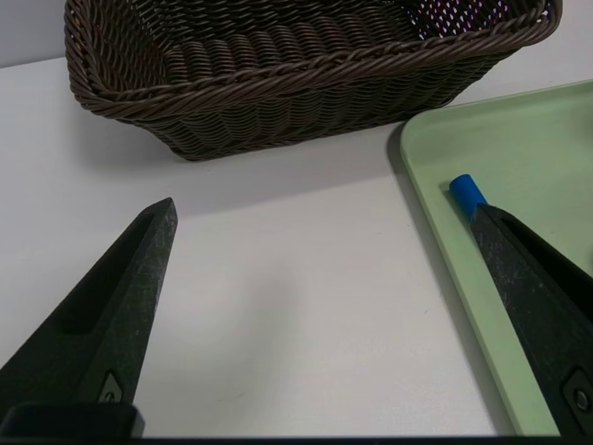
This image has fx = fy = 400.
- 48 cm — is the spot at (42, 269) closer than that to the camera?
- Yes
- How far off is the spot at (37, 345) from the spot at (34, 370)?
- ~0.6 cm
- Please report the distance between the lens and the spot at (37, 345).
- I'd say 6.9 cm.
